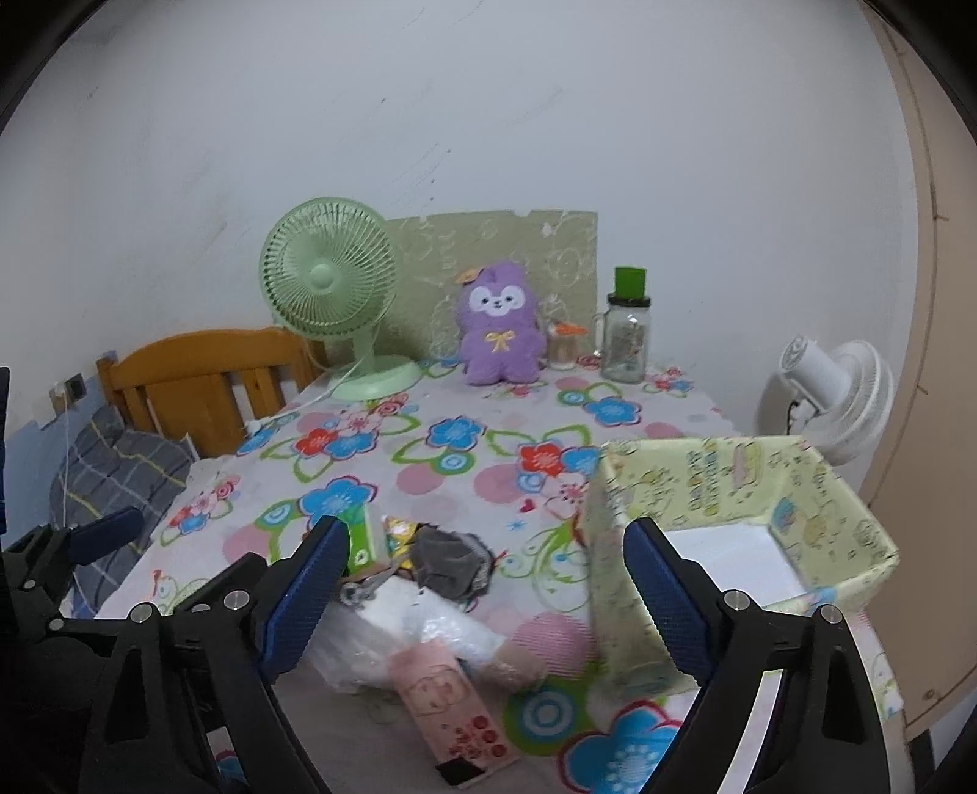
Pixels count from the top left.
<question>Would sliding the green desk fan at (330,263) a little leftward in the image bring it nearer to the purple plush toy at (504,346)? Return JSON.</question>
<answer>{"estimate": "no"}</answer>
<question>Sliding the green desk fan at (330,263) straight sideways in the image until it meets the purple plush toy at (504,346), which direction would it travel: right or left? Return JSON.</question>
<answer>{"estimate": "right"}</answer>
